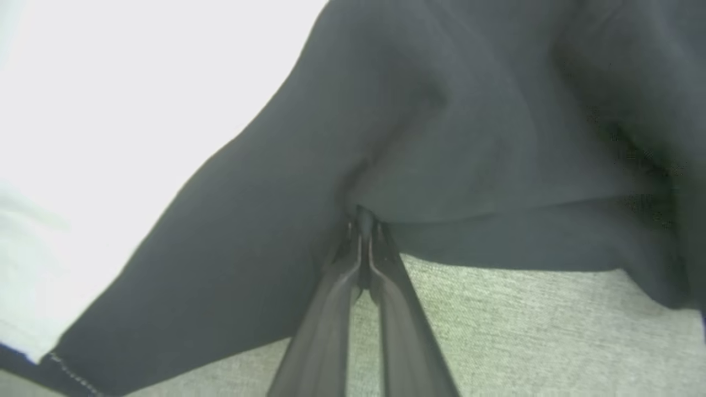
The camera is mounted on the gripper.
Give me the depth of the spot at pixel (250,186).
93 mm.
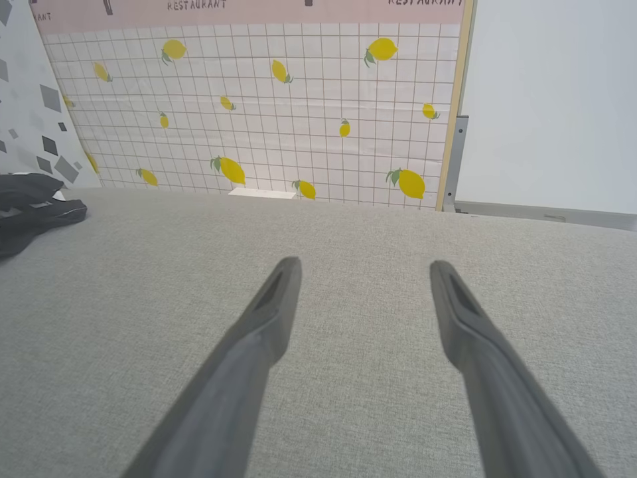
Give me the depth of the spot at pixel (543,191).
1011 mm.
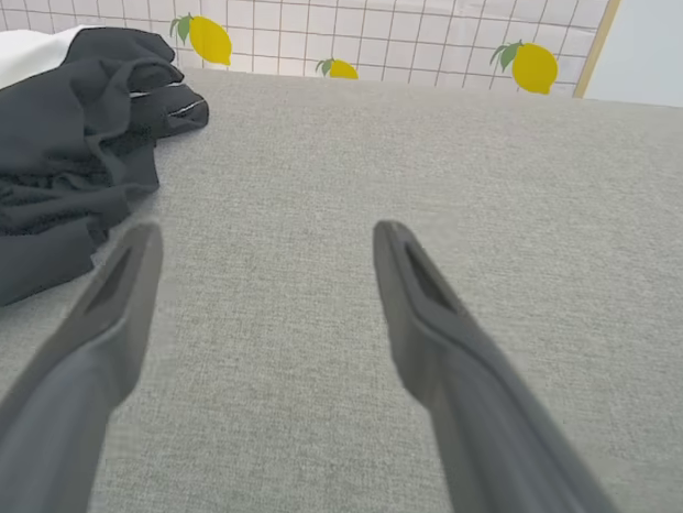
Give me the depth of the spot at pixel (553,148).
409 mm.
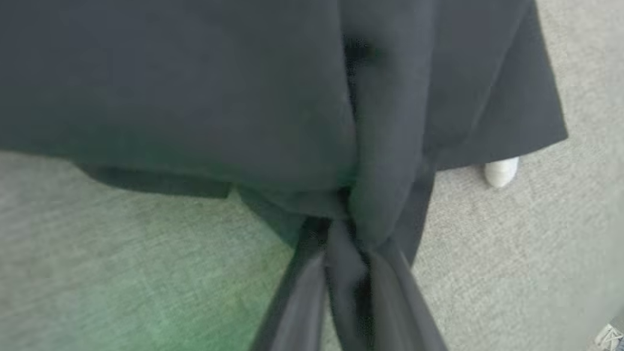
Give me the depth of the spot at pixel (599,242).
136 mm.
